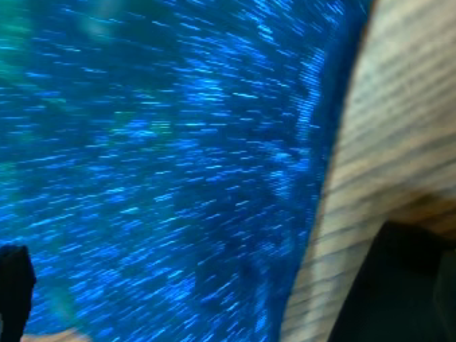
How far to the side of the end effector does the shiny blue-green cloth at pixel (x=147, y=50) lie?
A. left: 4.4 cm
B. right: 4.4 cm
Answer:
A.
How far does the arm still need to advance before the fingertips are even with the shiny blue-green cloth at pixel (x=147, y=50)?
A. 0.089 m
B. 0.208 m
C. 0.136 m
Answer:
C.
